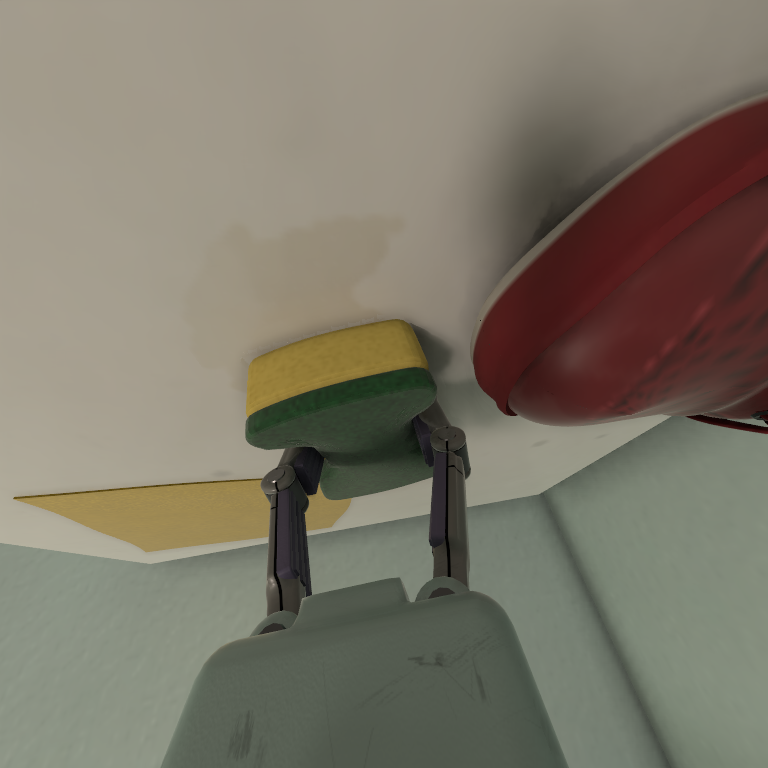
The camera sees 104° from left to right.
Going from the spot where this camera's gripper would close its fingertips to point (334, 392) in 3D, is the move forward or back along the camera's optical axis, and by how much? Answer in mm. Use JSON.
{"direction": "back", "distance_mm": 38}

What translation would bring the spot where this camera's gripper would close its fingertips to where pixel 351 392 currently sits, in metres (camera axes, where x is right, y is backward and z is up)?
(-0.002, 0.039, 0.019)

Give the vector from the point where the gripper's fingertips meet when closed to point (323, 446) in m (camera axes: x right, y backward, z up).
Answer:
(-0.015, 0.017, -0.002)

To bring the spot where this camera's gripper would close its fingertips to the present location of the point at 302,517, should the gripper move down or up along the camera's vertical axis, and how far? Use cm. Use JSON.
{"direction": "down", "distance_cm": 2.3}

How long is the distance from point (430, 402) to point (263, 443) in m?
0.057

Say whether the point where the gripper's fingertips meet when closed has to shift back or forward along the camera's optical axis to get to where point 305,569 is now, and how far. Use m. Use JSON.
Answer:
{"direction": "back", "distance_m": 0.046}

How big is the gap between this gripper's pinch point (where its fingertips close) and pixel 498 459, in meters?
0.185

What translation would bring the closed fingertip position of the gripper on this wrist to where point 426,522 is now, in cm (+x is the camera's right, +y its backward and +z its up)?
(7.4, -33.5, -19.4)

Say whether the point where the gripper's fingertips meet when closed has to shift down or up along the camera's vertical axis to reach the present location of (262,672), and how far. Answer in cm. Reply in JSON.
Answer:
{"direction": "down", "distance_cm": 2.3}

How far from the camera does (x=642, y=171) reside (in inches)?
2.46

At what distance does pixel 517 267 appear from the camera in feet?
0.246

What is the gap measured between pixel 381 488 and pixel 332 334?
94 mm

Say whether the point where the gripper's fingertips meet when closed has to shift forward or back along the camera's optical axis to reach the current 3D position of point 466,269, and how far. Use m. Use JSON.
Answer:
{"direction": "back", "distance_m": 0.033}

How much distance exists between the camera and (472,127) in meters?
0.065

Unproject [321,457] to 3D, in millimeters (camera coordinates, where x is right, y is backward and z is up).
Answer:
(-27, -126, -31)

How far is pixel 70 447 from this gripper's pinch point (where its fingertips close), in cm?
13.9

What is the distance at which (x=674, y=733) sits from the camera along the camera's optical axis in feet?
1.050

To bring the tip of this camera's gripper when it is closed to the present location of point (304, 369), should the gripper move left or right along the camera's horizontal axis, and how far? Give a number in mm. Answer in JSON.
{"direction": "left", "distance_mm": 19}

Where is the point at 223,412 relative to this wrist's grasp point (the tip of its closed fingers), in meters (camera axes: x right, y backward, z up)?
(-0.066, -0.008, 0.008)

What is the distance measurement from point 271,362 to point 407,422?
53 millimetres
